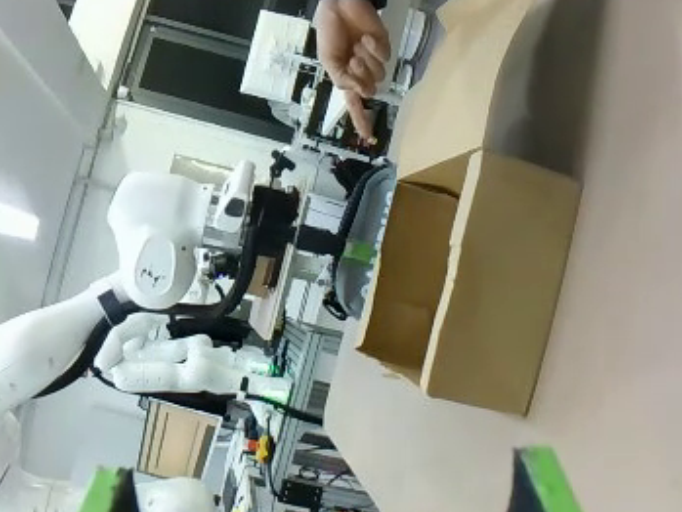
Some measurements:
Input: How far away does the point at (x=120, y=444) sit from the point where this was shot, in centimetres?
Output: Estimated at 538.9 centimetres.
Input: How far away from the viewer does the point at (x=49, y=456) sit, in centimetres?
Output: 533.2 centimetres.
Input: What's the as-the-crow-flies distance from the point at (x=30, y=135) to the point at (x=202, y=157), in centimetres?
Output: 179.4 centimetres or so.
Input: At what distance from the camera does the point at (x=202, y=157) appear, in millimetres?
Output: It's about 5911 millimetres away.
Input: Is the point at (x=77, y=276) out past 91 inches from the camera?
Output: yes
